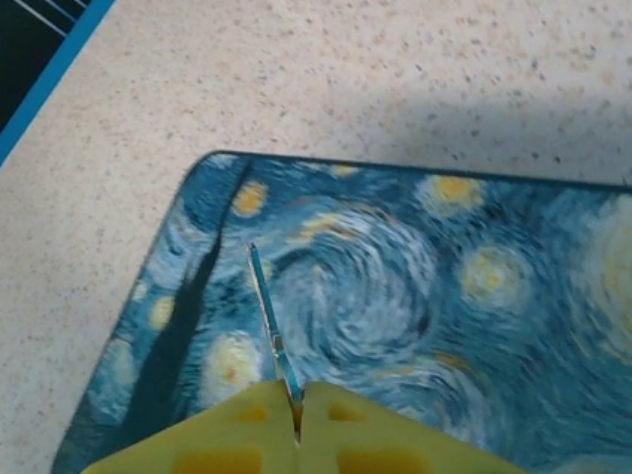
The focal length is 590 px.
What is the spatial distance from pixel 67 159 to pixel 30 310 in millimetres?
125

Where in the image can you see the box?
[481,283]

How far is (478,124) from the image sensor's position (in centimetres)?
24.2

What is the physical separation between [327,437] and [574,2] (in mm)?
230

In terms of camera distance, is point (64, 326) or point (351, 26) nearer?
point (351, 26)

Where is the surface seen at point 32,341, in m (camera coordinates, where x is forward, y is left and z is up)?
(0.368, 0.181, -0.067)

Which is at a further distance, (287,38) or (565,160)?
(287,38)

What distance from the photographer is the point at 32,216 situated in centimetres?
44.1

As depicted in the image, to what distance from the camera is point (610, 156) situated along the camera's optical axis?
0.676 ft

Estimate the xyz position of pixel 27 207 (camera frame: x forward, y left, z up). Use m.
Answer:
(0.452, 0.229, 0.024)

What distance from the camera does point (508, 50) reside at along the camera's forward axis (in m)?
0.248

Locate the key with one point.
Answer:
(272, 335)

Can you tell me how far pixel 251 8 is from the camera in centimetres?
38.2

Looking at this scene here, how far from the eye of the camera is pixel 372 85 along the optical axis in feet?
0.939

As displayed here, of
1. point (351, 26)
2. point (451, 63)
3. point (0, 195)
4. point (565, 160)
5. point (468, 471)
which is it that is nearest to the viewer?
point (468, 471)

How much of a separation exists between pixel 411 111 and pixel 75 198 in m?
0.264

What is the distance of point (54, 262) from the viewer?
1.288 feet

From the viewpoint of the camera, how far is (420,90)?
0.876 ft

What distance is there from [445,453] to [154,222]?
29.7cm
